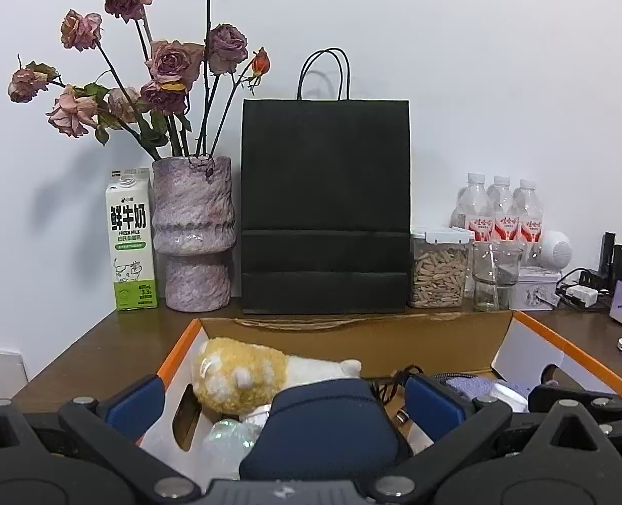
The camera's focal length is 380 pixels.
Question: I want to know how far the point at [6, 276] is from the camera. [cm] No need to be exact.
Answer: 66 cm

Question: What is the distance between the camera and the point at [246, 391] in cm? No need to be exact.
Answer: 23 cm

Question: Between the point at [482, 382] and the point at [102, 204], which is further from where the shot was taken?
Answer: the point at [102, 204]

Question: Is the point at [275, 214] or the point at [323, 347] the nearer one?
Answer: the point at [323, 347]

